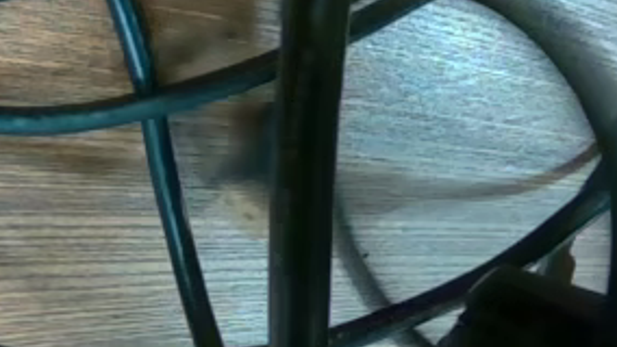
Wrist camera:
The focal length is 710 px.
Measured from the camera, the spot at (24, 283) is 15.5 centimetres away.
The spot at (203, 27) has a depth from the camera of 14.7 centimetres.
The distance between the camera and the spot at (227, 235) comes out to 17.5 centimetres.
